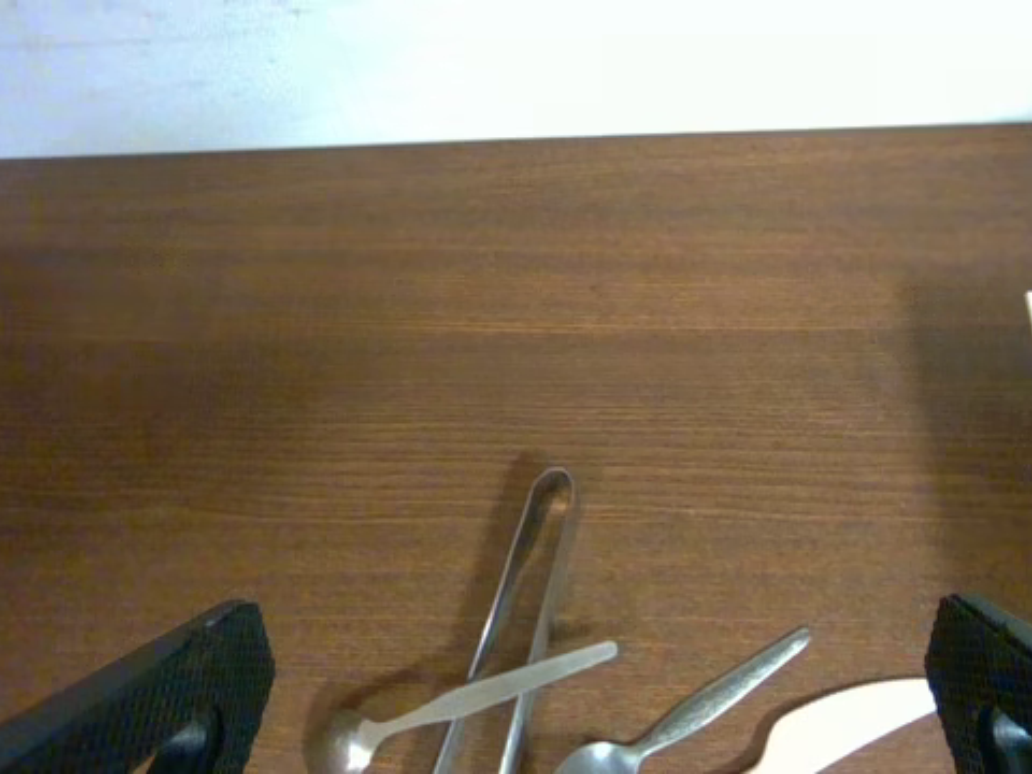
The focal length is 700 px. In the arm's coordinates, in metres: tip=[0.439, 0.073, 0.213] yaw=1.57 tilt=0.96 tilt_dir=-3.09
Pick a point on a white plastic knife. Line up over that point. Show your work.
White plastic knife: at (850, 727)
Going straight down, the gripper lands at: (641, 725)
Error right in the image ≈ 0.084 m
Error up in the image ≈ -0.001 m
Image right, in the arm's axes = (cos(yaw), sin(yaw)) = (cos(1.57), sin(1.57)) = (0.001, 1.000)
Image up, in the arm's axes = (-sin(yaw), cos(yaw)) = (-1.000, 0.001)
Move = error right × image right + error up × image up = 0.084 × (0.001, 1.000) + (-0.001) × (-1.000, 0.001) = (0.001, 0.084) m
New position = tip + move = (0.439, 0.073) + (0.001, 0.084) = (0.440, 0.157) m
Length of the move = √(0.001² + 0.084²) = 0.084 m
Lined up before moving (within 0.02 m)? 0.084 ≥ 0.02, so no
